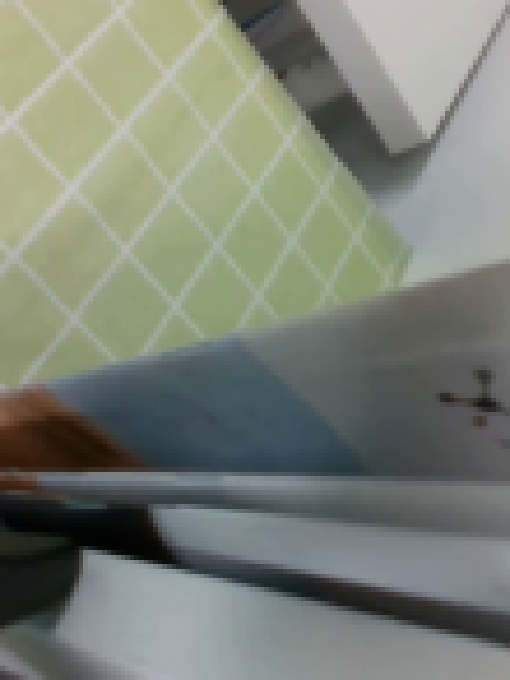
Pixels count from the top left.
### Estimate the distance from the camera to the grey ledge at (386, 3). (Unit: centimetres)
Approximately 60.4 cm.

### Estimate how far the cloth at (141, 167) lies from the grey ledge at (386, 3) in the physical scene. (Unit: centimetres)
28.4 cm

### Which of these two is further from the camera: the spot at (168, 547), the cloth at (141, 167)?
The cloth at (141, 167), it's more distant.

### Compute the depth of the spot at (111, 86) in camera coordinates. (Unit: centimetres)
The depth is 41.7 cm.

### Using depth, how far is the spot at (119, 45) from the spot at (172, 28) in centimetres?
That's roughly 4.1 cm.

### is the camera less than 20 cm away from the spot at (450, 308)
Yes

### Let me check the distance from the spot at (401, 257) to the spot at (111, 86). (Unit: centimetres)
About 23.6 cm.

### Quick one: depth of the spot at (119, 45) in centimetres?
42.4 cm, roughly.

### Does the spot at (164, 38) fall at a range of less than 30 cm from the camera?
No

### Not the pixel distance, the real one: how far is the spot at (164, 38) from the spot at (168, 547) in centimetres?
Just about 38.8 cm.

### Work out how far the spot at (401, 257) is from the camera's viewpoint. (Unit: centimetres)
Somewhere near 56.2 cm.

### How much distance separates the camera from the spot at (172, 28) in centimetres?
About 45.1 cm.

